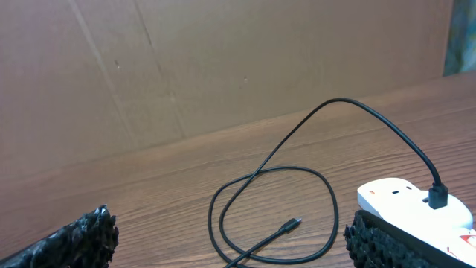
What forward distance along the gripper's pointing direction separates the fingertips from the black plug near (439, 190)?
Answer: The black plug near (439, 190) is 3.8 inches ahead.
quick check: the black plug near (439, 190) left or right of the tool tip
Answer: Looks like right.
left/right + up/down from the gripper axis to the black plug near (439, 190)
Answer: Move 6.9 inches to the right and 2.4 inches down.
